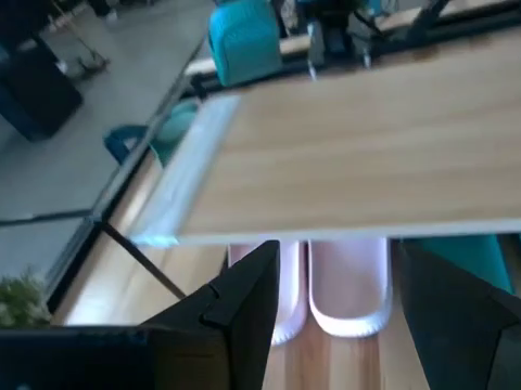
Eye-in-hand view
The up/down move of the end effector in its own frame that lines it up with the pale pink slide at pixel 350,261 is 0.127 metres down.
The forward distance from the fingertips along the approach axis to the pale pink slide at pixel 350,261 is 0.218 metres.
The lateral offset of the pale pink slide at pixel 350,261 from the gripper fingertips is 0.027 metres right.
